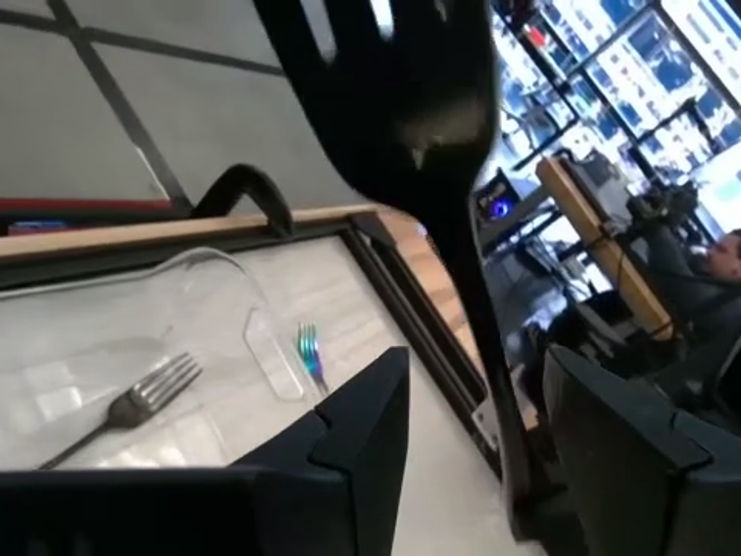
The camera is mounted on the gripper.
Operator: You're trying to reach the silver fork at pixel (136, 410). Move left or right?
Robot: left
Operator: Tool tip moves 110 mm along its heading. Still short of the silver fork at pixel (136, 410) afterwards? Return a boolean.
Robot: true
